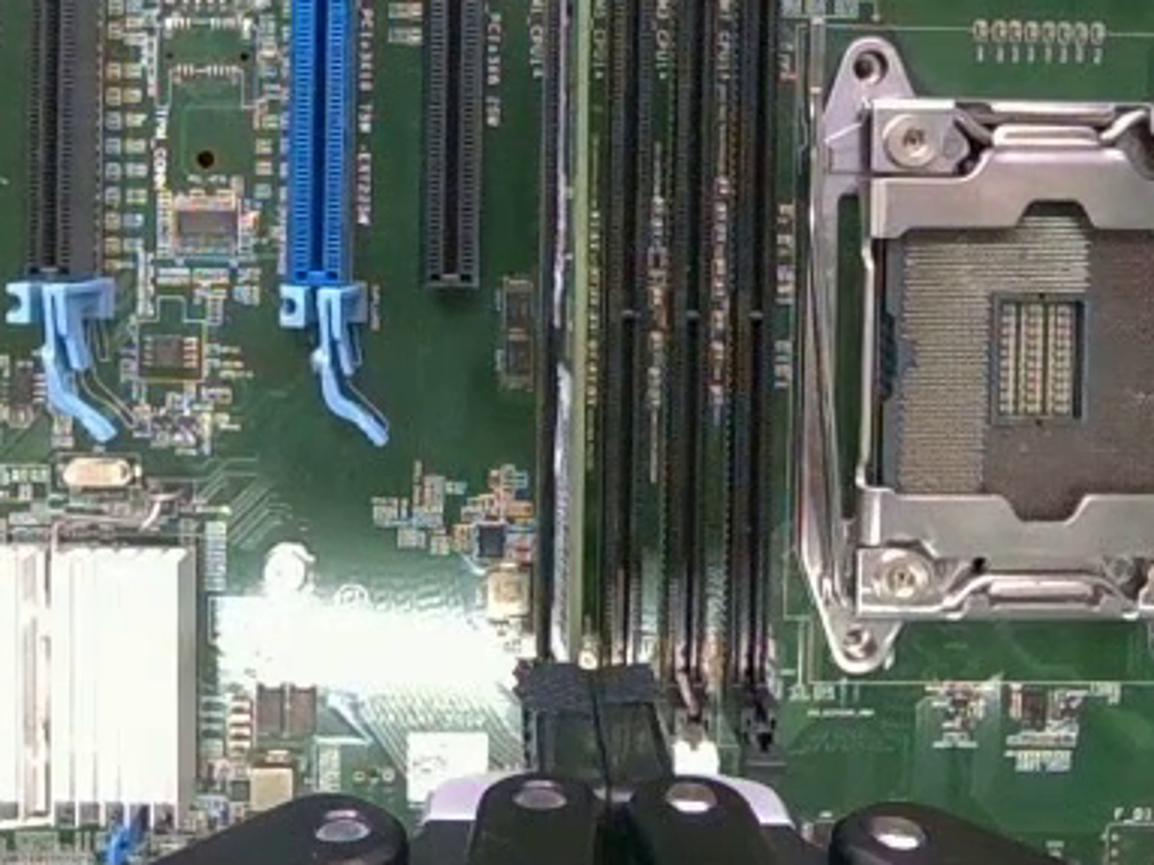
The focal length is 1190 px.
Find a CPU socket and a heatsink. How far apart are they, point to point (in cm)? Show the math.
CPU socket: pixel (1047, 426), depth ≈ 19.4 cm
Heatsink: pixel (40, 661), depth ≈ 18.6 cm
Offset in the image plane ≈ 16.6 cm
Depth offset = 19.4 - 18.6 = 0.8 cm
Straight-line distance = sqrt(offset in the image plane^2 + depth offset^2) = sqrt(16.6^2 + 0.8^2) = 16.6 cm
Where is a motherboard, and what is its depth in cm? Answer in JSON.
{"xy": [390, 134], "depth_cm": 19.4}
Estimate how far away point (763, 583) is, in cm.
19.4
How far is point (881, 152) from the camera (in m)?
0.190
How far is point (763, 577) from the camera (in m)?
0.194
